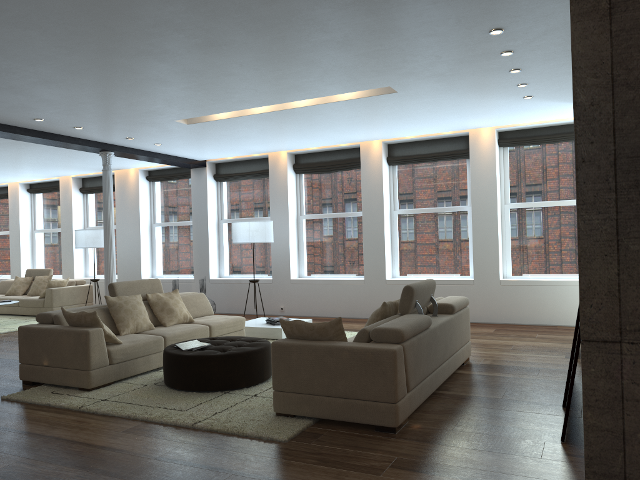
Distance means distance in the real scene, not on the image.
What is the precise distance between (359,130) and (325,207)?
2.21 meters

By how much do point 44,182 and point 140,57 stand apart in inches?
394

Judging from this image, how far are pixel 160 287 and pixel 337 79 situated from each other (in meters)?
3.39

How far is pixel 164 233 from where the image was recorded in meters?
11.9

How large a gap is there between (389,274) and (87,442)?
6.37 meters

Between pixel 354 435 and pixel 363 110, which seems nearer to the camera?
pixel 354 435

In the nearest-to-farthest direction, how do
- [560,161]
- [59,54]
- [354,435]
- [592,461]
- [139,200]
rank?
1. [592,461]
2. [354,435]
3. [59,54]
4. [560,161]
5. [139,200]

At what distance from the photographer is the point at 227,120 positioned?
7.38 m

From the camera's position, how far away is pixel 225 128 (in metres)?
7.89

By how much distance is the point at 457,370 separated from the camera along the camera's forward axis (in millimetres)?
5580

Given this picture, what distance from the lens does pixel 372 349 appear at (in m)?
3.87

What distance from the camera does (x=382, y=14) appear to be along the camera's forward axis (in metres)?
4.08

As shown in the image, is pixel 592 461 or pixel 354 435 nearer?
pixel 592 461

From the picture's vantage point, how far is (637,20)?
156 centimetres

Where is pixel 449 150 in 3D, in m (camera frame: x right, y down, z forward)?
(2.13, -1.48, 9.12)

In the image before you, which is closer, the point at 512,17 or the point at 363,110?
the point at 512,17

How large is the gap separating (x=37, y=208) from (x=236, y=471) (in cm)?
1253

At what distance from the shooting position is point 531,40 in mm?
4707

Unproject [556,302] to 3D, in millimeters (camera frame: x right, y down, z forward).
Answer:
(3480, 924, 8154)

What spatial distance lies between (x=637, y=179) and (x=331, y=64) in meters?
4.00

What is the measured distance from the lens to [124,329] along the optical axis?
6008 millimetres

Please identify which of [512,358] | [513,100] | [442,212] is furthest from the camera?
[442,212]

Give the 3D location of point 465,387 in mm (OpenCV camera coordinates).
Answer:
(1300, 1317, 4938)
